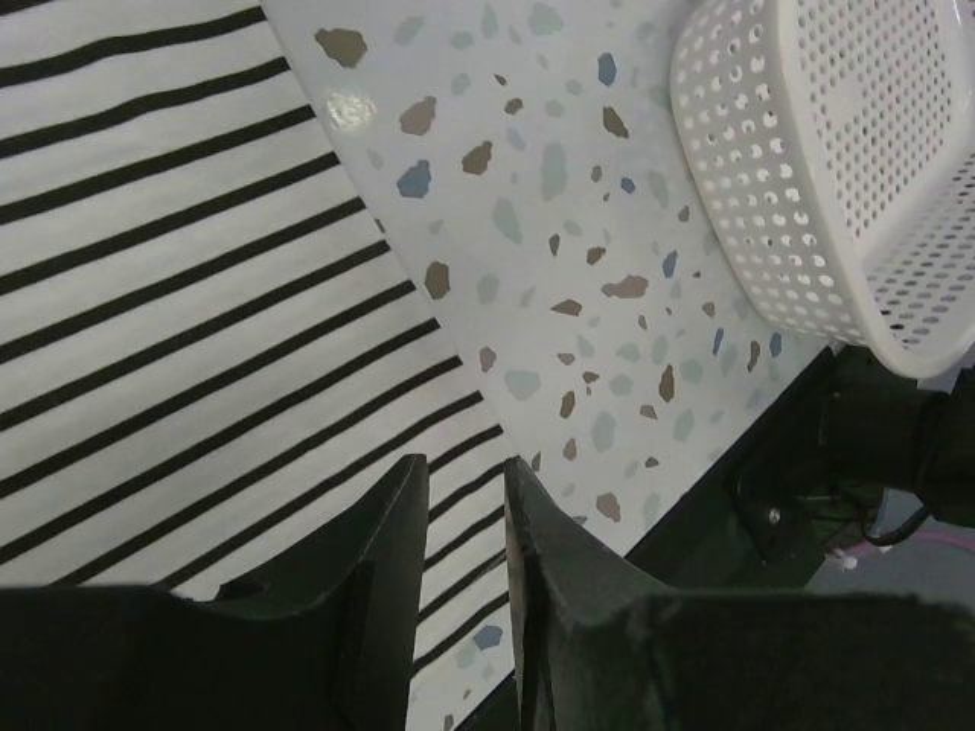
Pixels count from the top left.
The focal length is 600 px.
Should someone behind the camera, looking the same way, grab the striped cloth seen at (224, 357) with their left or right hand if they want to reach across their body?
Right.
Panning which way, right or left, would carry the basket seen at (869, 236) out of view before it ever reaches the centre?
Left.
